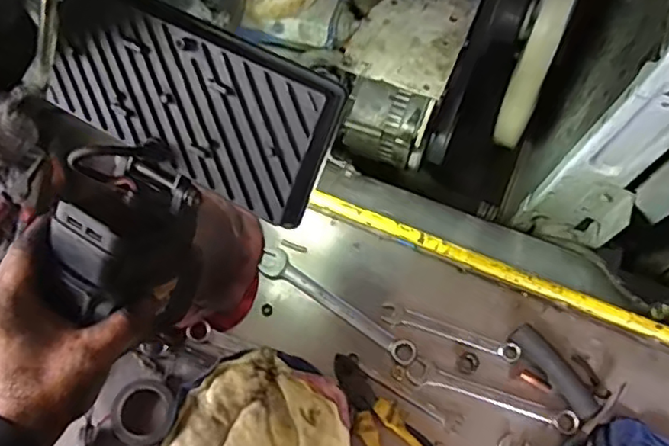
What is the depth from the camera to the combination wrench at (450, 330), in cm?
54.4
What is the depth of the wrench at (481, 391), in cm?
52.3
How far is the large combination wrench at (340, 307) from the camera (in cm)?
55.3
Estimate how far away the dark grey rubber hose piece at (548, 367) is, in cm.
53.4
